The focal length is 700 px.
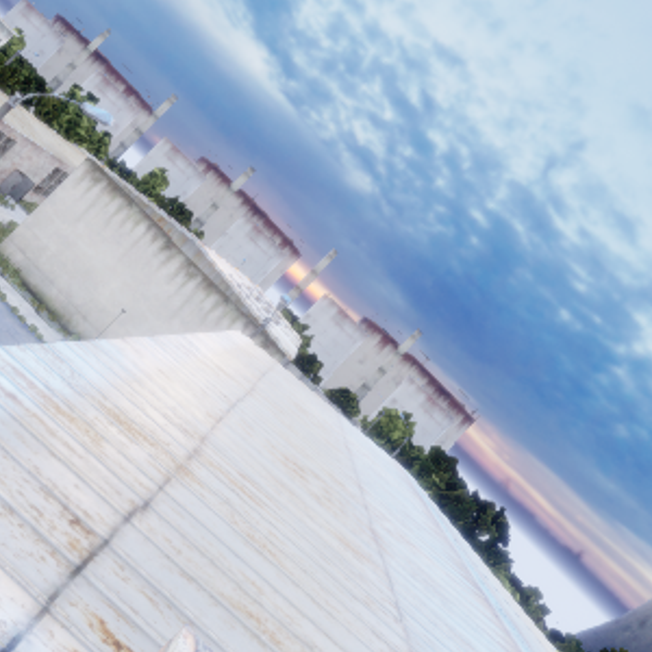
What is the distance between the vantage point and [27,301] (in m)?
37.3

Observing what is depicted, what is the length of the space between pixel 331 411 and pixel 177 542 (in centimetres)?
1749

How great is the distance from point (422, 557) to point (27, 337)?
2726cm

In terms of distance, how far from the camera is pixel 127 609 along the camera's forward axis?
352cm

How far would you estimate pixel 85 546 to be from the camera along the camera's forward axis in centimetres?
372

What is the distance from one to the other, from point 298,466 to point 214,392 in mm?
1596

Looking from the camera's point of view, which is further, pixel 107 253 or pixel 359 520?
pixel 107 253

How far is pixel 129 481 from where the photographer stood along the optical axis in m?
4.91

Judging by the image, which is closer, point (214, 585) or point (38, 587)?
point (38, 587)

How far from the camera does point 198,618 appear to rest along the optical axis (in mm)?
4020

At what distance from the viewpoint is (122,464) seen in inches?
201

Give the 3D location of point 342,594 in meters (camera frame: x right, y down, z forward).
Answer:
(0.10, 2.29, 6.44)

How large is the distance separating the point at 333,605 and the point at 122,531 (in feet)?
7.98

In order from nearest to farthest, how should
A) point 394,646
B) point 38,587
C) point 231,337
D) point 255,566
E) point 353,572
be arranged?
1. point 38,587
2. point 255,566
3. point 394,646
4. point 353,572
5. point 231,337

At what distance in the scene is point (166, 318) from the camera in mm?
39343

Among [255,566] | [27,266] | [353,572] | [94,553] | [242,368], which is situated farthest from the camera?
[27,266]

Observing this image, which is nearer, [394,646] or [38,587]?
[38,587]

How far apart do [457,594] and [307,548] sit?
15.4 ft

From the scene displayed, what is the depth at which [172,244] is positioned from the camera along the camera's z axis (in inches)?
1548

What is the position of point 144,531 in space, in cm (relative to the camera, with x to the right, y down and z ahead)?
(-115, 124, 442)

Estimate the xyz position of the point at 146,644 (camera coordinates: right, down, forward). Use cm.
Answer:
(-86, 146, 340)

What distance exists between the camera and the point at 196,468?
20.9 ft

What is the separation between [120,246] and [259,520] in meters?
35.3
